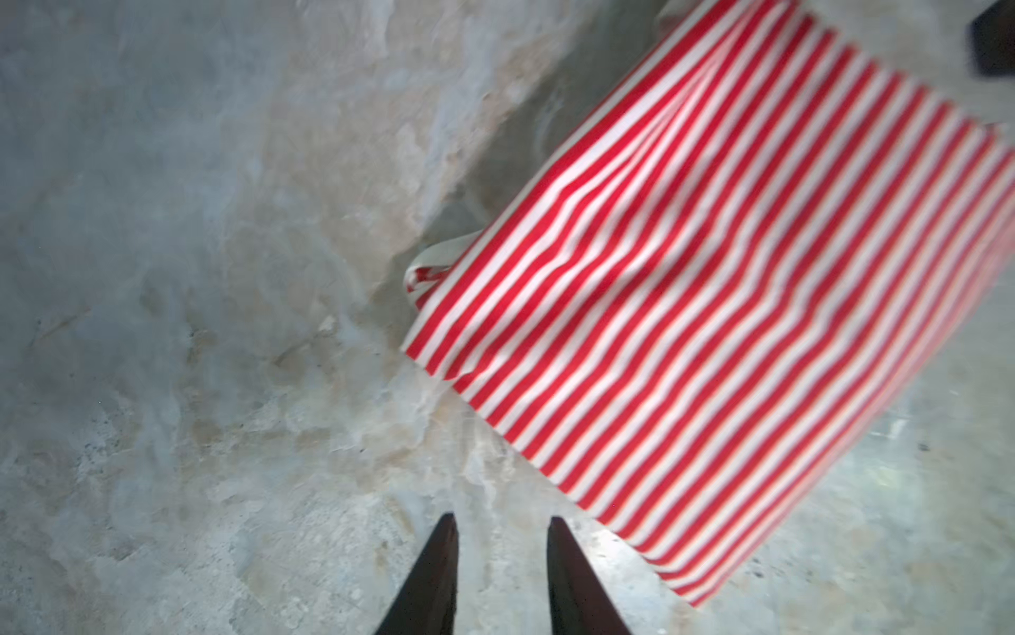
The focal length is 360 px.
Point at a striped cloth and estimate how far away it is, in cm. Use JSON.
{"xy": [759, 236], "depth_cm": 14.6}
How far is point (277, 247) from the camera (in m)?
0.163
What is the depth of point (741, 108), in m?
0.148
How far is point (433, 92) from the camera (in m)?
0.162
